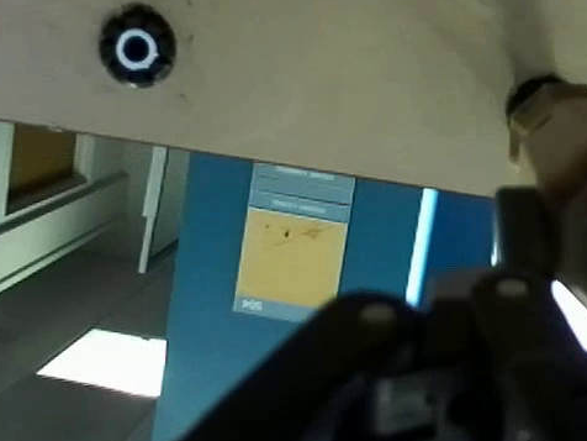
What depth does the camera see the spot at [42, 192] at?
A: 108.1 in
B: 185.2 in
B
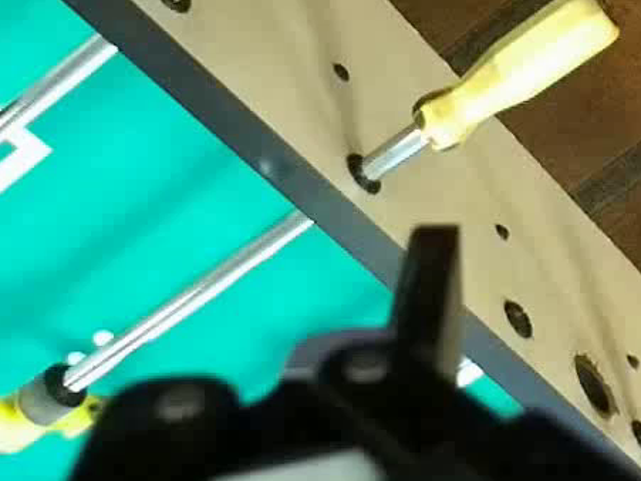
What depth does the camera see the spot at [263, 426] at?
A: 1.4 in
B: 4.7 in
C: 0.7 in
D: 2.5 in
B
